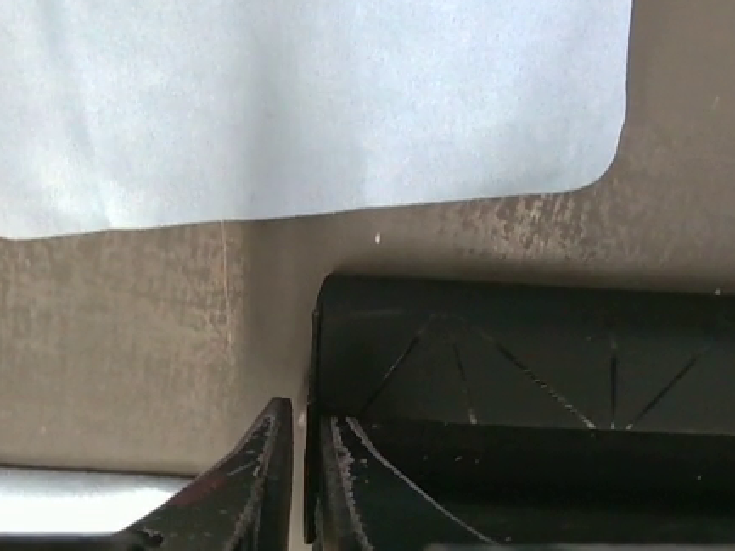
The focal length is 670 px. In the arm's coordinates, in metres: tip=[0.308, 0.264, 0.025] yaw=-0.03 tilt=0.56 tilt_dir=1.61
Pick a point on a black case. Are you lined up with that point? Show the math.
Black case: pixel (594, 399)
Where the gripper would land: (308, 390)
Error right in the picture ≈ 0.060 m
Error up in the picture ≈ 0.008 m
Picture right, in the arm's axes = (cos(yaw), sin(yaw)) = (cos(-0.03), sin(-0.03)) = (1.000, -0.030)
Picture up, in the arm's axes = (-sin(yaw), cos(yaw)) = (0.030, 1.000)
Move = error right · picture right + error up · picture up = 0.060 · (1.000, -0.030) + 0.008 · (0.030, 1.000) = (0.060, 0.006) m
Goal = tip + move = (0.308, 0.264) + (0.060, 0.006) = (0.368, 0.270) m
Distance to move = √(0.060² + 0.006²) = 0.060 m
Lined up (within 0.02 m)? 0.060 ≥ 0.02, so no
